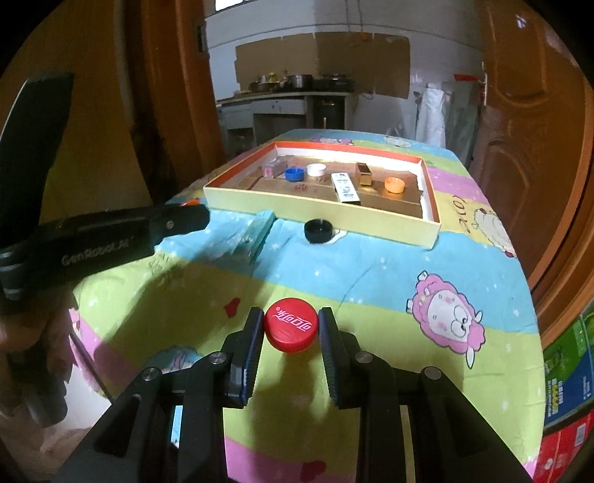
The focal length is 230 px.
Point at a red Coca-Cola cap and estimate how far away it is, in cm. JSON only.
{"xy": [290, 328], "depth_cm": 11.0}
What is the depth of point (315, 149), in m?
0.416
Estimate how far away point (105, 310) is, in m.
0.179
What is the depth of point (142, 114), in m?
0.286
